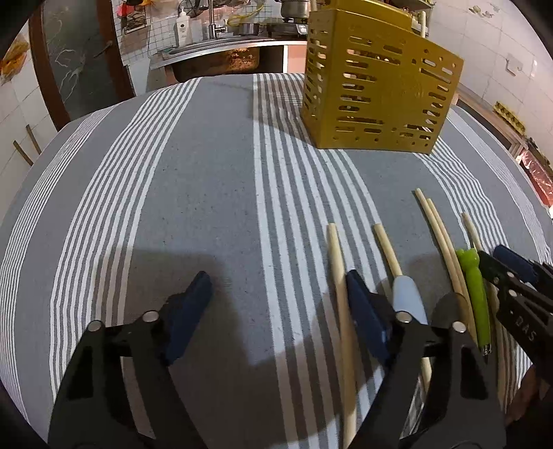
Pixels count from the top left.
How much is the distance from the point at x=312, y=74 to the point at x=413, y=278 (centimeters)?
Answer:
18.9cm
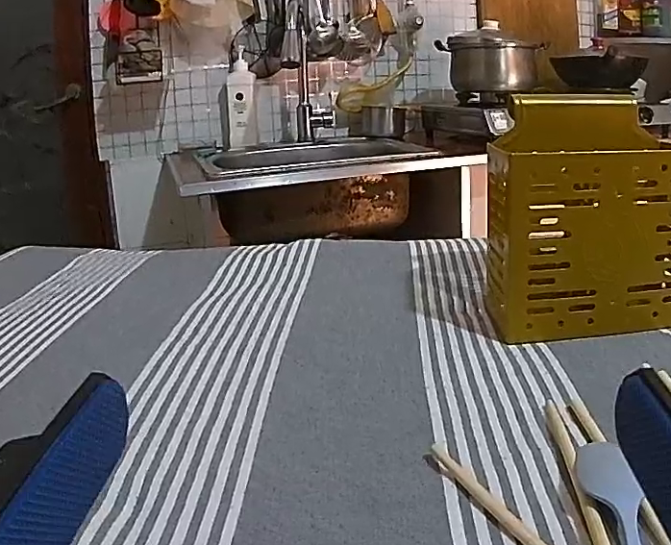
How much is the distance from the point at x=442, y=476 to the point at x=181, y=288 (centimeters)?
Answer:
31.7cm
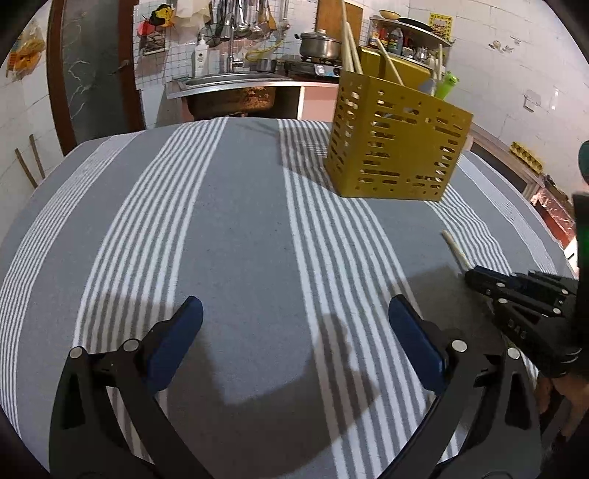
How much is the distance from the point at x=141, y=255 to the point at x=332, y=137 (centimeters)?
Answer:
23.6cm
